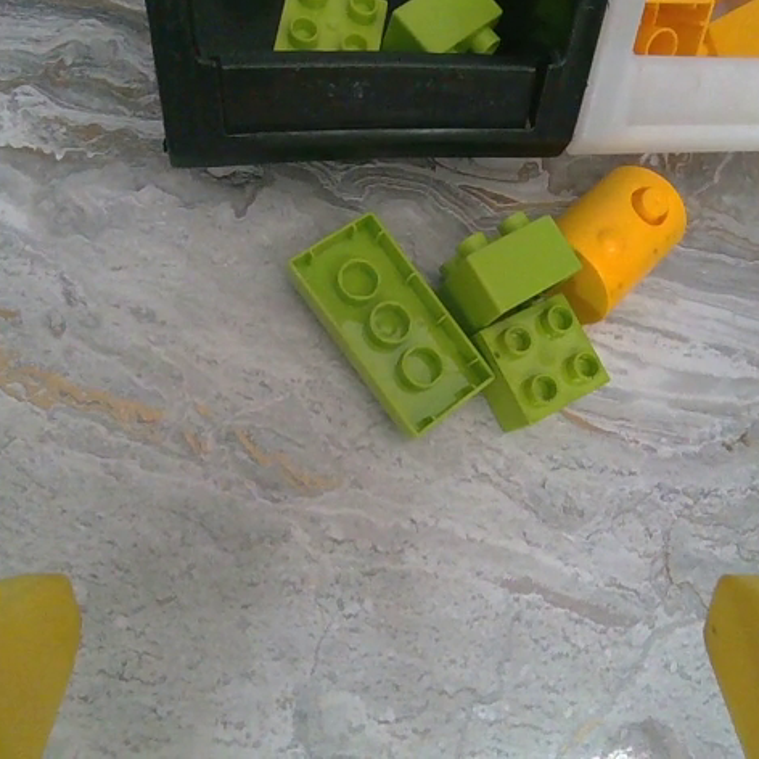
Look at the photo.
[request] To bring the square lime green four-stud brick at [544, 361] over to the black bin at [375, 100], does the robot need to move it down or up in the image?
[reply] Up.
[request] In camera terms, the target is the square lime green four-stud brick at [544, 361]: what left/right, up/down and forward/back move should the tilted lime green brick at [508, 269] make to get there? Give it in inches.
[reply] Right: 0.5 inches, then down: 1.0 inches, then forward: 0.4 inches.
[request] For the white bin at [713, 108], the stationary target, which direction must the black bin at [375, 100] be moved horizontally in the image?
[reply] Right.
